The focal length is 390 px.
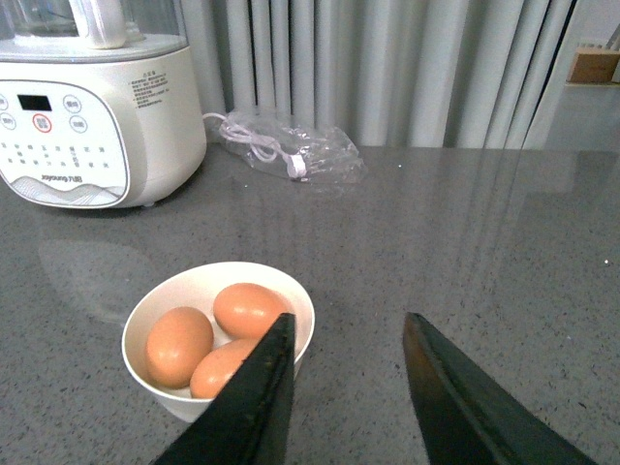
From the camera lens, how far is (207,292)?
285 millimetres

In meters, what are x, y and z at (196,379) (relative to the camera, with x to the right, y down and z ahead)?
(-0.065, 0.081, 0.218)

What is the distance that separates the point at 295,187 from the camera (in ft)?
1.698

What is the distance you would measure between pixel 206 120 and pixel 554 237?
1.681ft

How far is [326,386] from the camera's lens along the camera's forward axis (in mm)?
255

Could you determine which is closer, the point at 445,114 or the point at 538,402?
the point at 538,402

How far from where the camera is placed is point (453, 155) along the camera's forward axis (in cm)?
62.4

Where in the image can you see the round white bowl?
(154, 388)

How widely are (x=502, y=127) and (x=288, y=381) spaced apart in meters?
0.669

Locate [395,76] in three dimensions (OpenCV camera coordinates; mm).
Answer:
(136, -259, 615)

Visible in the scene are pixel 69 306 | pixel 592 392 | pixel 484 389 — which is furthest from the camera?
pixel 69 306

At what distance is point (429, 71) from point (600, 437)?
534 millimetres

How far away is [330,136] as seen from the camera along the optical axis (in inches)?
20.79

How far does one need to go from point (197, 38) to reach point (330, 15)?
196 millimetres

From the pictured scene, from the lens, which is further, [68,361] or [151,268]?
[151,268]

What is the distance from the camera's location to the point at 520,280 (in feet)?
1.152

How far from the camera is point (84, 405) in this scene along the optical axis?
0.242 m

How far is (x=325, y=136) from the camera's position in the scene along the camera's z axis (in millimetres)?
527
